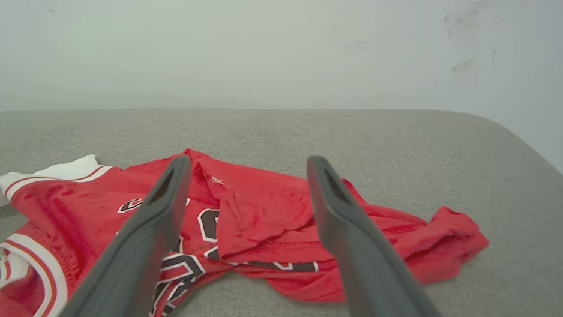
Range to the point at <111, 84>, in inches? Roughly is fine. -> 26 in
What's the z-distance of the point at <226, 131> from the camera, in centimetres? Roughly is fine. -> 43 cm
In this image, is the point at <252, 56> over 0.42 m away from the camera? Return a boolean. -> true
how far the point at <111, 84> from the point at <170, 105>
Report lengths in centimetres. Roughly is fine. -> 15 cm
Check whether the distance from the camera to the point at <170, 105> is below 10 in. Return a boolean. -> false
